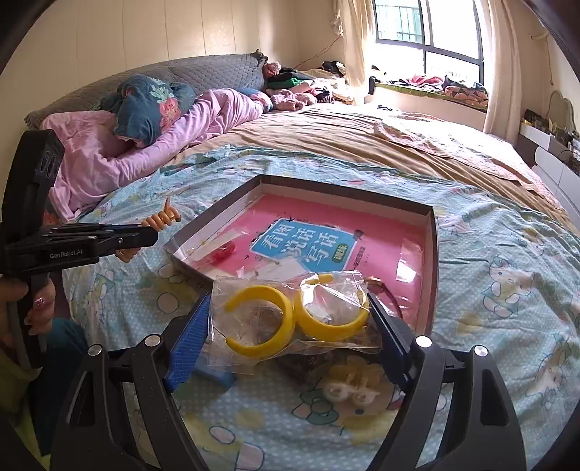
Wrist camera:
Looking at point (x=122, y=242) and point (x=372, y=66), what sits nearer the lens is point (x=122, y=242).
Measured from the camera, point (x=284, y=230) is 32 centimeters away.
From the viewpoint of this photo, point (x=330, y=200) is 36 centimeters away.
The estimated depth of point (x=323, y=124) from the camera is 94 centimeters.
